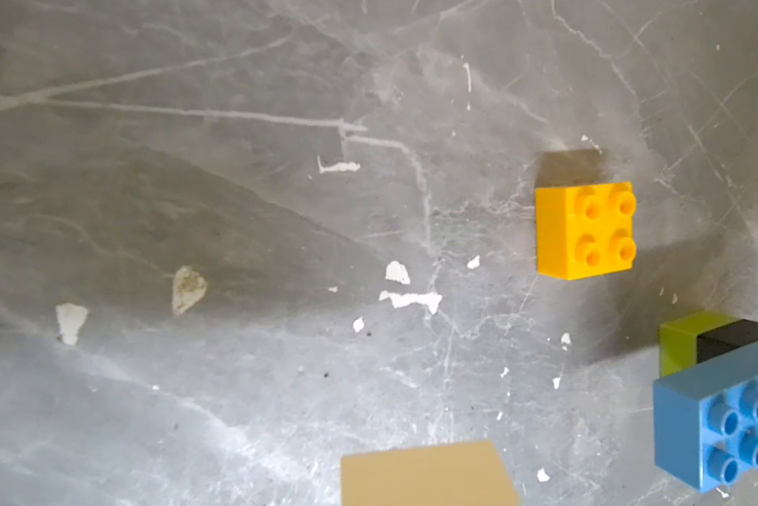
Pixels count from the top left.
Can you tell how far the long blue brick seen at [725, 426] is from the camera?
17.4cm, roughly.
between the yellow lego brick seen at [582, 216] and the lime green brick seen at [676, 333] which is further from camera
The lime green brick is deeper.
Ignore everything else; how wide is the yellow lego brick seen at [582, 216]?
3.5cm wide.
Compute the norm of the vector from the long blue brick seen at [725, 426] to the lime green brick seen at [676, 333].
It's about 5.7cm.
